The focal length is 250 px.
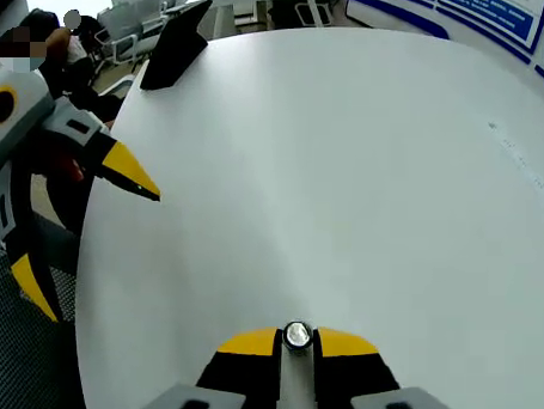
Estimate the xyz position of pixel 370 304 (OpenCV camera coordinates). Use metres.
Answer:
(0.069, 0.072, 0.162)

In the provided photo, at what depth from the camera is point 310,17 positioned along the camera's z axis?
1.628 metres

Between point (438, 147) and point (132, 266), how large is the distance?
34.9 centimetres

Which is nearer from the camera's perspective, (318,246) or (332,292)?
(332,292)

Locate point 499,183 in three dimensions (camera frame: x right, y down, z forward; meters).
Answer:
(0.273, -0.028, 0.214)

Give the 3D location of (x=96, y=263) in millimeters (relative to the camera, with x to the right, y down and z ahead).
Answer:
(-171, 54, 196)

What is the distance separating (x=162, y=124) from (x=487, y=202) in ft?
1.343

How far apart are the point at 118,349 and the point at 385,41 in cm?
73.3

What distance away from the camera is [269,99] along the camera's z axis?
0.318 m

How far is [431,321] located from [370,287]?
0.057 m

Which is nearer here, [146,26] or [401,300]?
[401,300]

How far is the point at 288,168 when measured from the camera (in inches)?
9.55

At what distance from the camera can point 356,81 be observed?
343 millimetres

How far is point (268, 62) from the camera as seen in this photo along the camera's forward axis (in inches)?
15.61

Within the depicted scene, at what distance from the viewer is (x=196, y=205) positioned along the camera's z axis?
226 mm

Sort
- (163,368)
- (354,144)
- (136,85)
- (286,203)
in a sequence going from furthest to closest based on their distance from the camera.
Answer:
(136,85) > (354,144) > (286,203) > (163,368)

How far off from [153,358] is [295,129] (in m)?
0.263

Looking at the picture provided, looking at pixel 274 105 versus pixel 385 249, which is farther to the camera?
pixel 274 105

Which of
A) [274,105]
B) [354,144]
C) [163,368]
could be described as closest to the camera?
[163,368]

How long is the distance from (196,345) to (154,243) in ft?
0.314

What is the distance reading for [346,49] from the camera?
1.412ft

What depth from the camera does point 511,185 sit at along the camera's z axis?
0.693 feet

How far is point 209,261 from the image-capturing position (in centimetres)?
19.2
